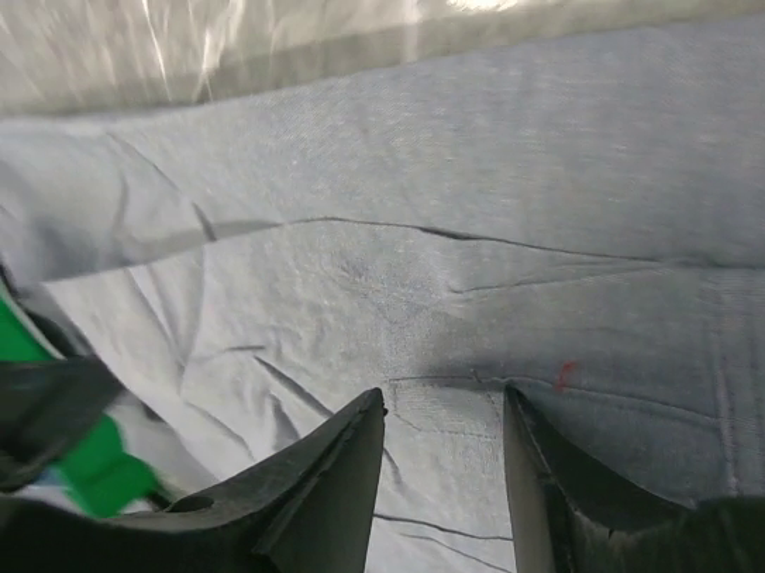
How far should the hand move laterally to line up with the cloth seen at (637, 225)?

Right 1.5 inches

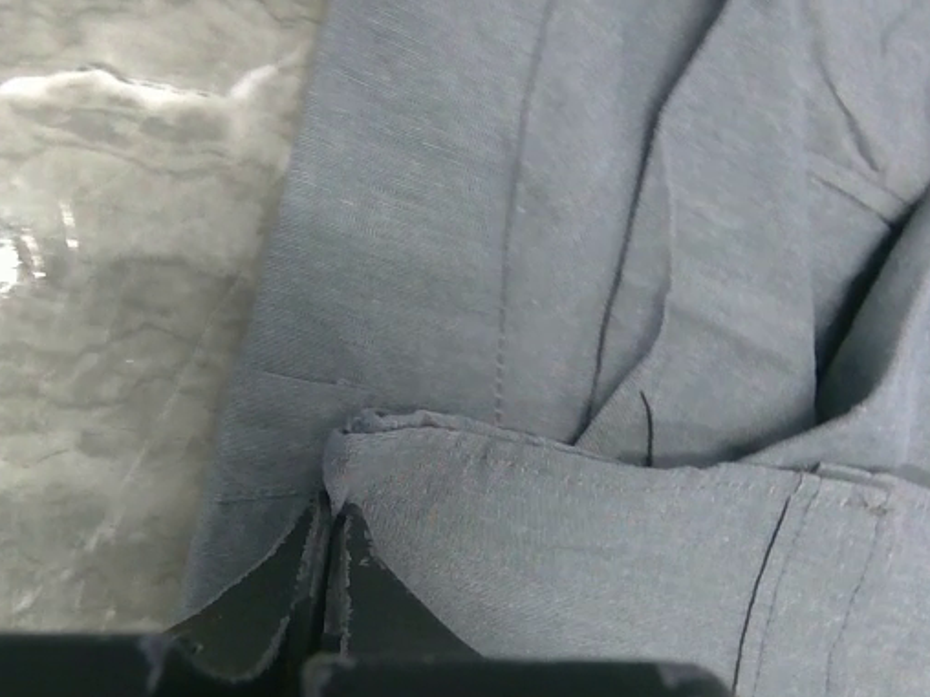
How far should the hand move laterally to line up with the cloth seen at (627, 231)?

Right 2.6 inches

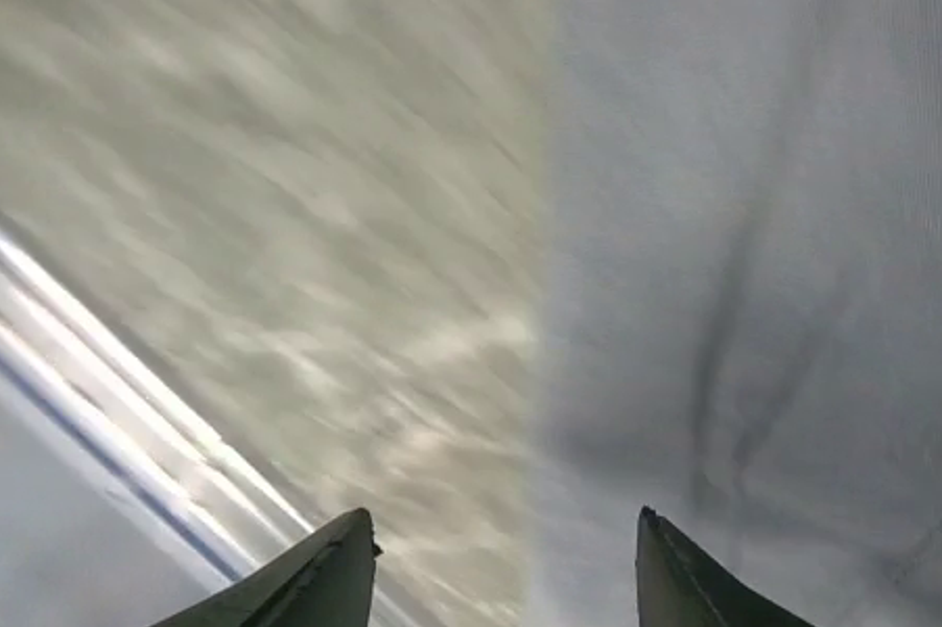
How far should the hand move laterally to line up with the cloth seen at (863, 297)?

Right 2.3 inches

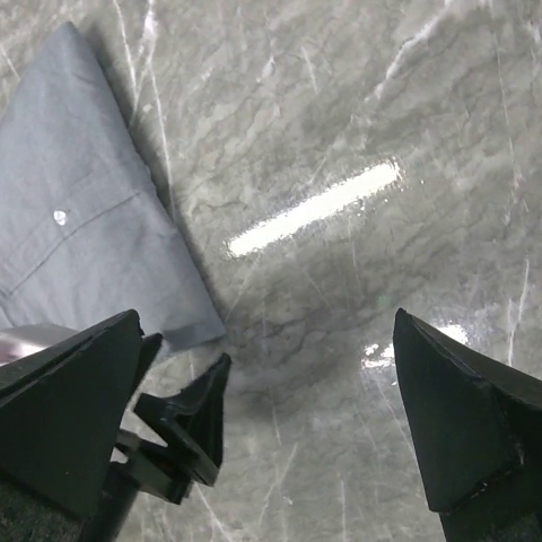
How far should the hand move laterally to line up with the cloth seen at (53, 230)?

Left 7.2 inches

